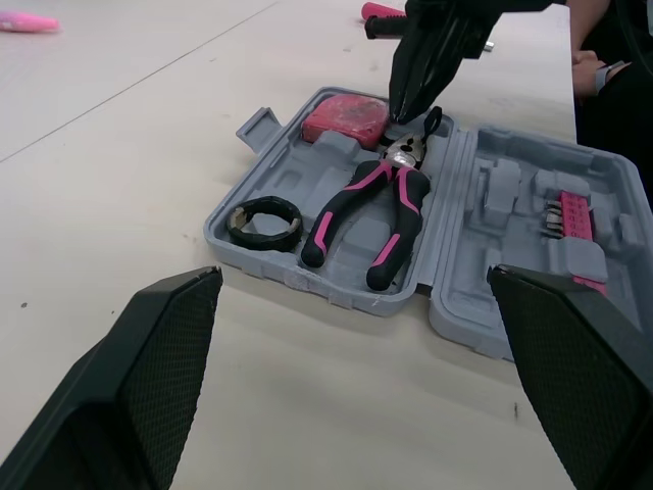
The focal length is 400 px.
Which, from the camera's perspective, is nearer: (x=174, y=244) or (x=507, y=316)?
(x=507, y=316)

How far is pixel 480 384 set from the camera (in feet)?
0.61

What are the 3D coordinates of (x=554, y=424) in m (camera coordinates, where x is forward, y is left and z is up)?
(0.075, -0.044, -0.034)

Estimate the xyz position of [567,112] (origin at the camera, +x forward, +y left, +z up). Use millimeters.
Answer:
(383, -237, 126)

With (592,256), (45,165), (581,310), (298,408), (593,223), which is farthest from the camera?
(45,165)

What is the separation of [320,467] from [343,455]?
0.40 inches

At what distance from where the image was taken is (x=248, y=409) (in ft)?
0.57

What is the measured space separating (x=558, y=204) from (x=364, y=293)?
0.15 metres

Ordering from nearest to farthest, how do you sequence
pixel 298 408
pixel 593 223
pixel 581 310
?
pixel 581 310
pixel 298 408
pixel 593 223

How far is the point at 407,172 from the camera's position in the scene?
0.26 m

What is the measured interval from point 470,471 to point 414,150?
206mm

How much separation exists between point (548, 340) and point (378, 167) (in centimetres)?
20.2

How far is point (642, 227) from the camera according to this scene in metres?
0.24

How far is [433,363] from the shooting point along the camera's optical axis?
0.629ft

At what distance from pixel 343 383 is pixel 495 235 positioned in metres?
0.13

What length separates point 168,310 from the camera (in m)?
0.07

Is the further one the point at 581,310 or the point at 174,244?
the point at 174,244

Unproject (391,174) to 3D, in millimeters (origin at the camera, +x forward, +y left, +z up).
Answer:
(268, -46, 46)

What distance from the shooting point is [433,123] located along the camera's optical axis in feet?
1.01

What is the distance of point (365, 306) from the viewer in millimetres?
200

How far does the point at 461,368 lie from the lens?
19.0 cm

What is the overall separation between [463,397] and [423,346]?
0.096 ft

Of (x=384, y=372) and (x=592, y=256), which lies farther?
(x=592, y=256)
